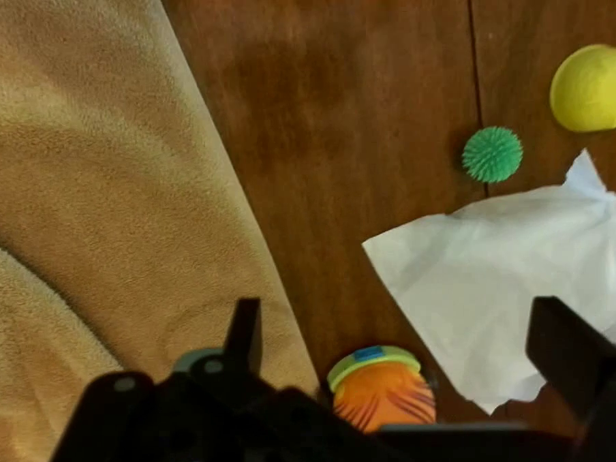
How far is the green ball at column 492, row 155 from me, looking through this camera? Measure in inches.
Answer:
13.5 in
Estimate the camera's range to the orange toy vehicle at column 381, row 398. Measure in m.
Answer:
0.363 m
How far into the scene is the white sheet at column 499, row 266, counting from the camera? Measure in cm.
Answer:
37.7 cm
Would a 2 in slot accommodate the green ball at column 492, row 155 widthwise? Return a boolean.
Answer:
true
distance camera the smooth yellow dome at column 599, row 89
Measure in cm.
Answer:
33.7 cm
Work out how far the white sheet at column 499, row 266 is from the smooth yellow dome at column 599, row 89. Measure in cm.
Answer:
13.7 cm
